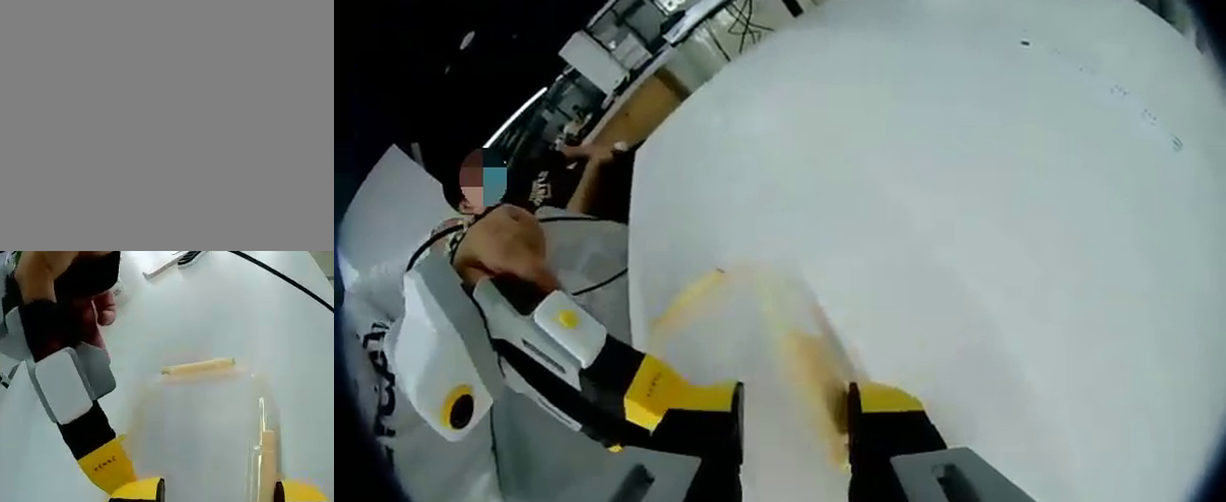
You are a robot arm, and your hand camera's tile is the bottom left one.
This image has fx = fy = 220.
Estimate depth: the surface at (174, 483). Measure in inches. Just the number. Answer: 7.9
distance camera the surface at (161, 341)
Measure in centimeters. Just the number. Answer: 34.8
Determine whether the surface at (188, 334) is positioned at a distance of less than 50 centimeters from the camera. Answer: Yep.
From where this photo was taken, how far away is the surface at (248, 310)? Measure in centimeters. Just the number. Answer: 29.2
